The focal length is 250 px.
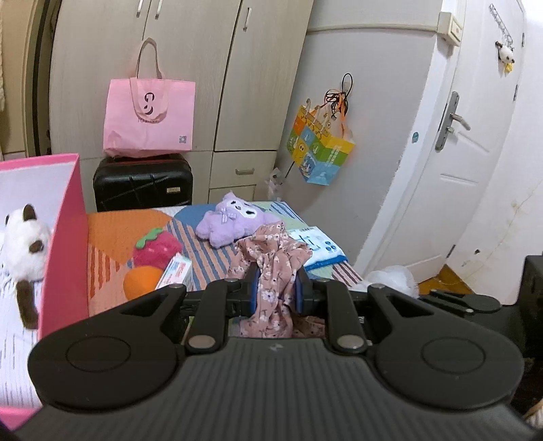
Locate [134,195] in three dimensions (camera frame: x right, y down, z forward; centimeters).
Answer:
(-44.9, -4.3, 72.6)

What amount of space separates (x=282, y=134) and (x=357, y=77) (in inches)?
19.99

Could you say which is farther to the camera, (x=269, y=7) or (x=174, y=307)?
(x=269, y=7)

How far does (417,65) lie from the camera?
569mm

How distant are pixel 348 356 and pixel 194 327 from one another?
0.145 ft

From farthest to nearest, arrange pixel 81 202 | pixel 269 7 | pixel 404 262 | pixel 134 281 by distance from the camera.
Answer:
pixel 404 262, pixel 269 7, pixel 81 202, pixel 134 281

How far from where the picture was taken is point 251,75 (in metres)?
0.948

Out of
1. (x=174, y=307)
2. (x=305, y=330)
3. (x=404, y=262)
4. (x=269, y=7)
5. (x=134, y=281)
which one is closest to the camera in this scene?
(x=174, y=307)

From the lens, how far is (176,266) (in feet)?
0.745

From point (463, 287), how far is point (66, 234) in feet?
6.016

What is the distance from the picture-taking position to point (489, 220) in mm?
1093

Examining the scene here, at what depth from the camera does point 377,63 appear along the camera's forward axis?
0.697 metres

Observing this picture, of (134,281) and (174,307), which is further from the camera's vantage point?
(134,281)

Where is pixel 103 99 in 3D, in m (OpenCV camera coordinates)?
(-0.603, -0.387, 0.679)

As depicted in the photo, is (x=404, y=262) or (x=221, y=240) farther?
(x=404, y=262)

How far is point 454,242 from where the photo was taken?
1264 millimetres

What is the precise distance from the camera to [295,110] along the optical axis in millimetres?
1108

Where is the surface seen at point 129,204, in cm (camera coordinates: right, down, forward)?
(-47.1, -1.6, 72.6)

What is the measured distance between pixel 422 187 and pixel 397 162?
0.203 metres

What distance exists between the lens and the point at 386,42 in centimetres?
64.7

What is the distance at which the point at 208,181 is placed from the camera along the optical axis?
44.17 inches

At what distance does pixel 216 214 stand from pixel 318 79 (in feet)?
2.921

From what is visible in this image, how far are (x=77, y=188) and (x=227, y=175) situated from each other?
952mm
